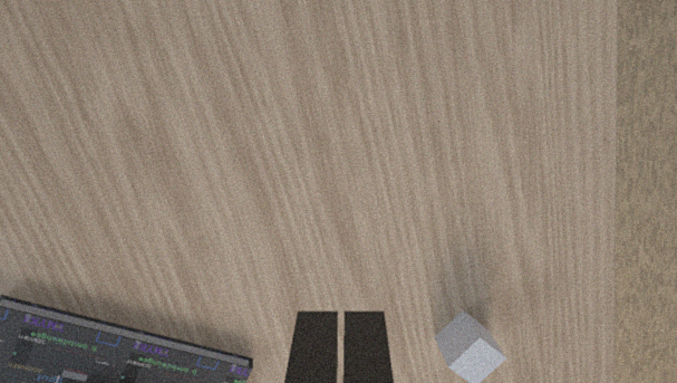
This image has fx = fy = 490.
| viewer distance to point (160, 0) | 23.6 cm. |
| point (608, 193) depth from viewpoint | 31.7 cm. |
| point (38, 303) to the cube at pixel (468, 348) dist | 25.7 cm. |
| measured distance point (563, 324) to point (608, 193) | 10.4 cm. |
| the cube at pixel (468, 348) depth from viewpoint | 31.4 cm. |
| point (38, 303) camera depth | 29.0 cm. |
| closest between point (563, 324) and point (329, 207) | Point (329, 207). |
